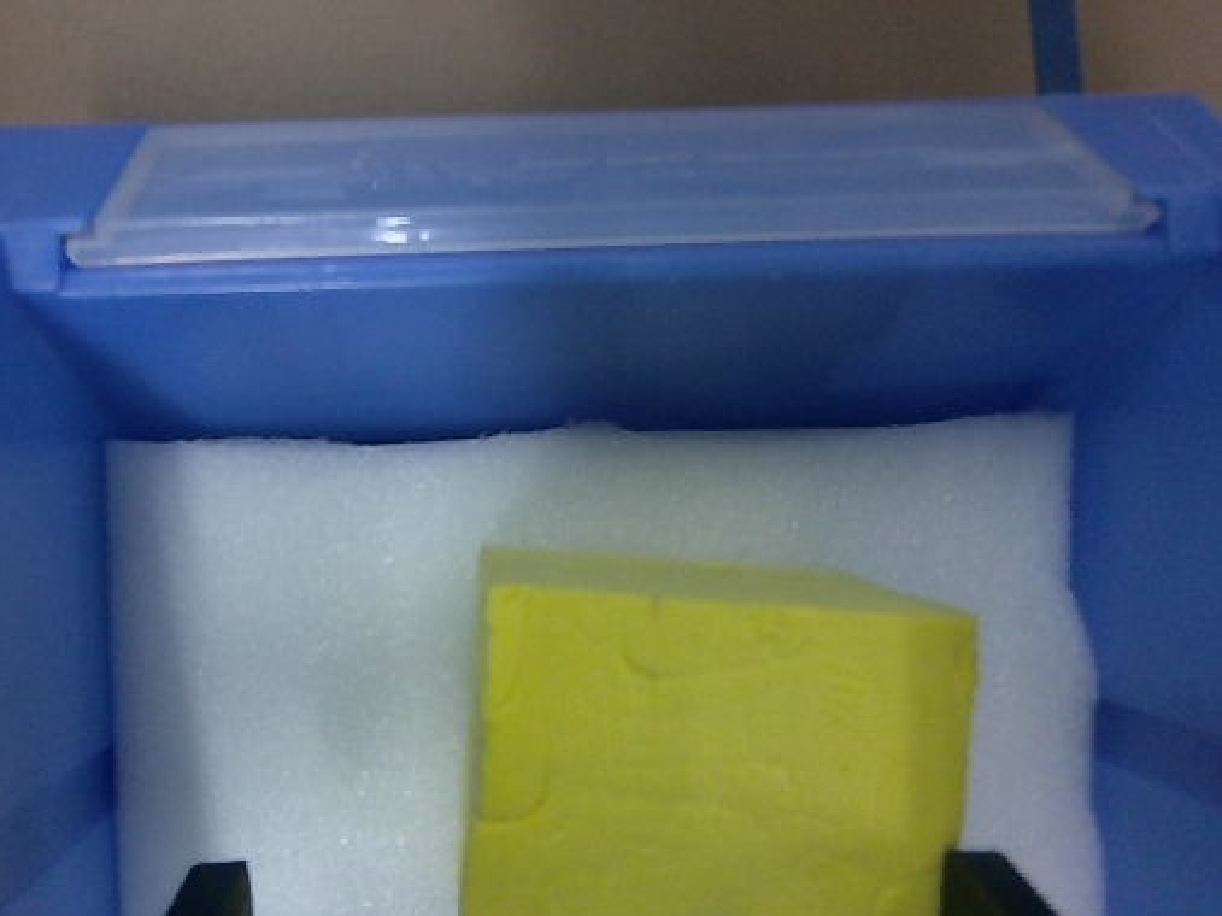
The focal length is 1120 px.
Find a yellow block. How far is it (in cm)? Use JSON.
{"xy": [719, 820], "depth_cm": 14.3}
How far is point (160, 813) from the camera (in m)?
0.19
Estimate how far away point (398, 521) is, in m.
0.19
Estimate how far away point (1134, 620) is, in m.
0.18
